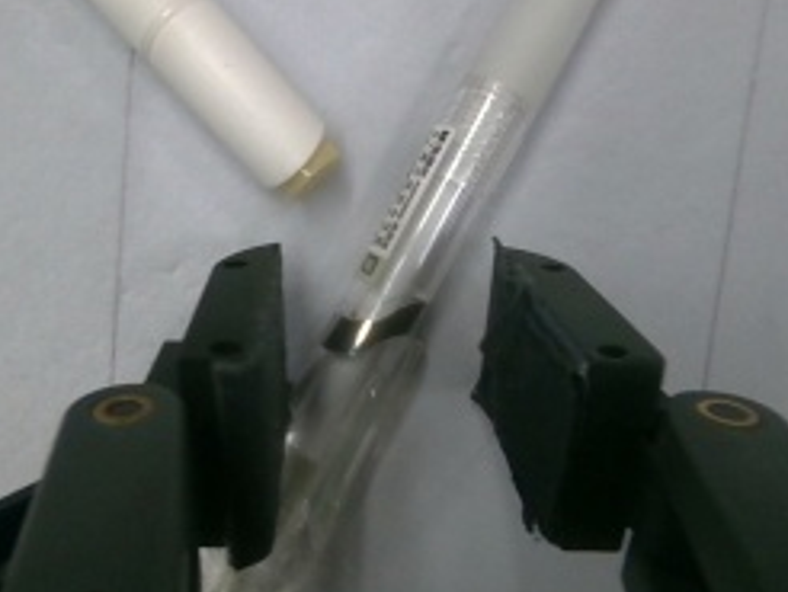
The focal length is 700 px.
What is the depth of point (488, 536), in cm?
11.4
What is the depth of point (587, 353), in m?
0.07
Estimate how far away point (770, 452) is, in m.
0.07
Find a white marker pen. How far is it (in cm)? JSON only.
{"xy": [171, 24], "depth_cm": 9.8}
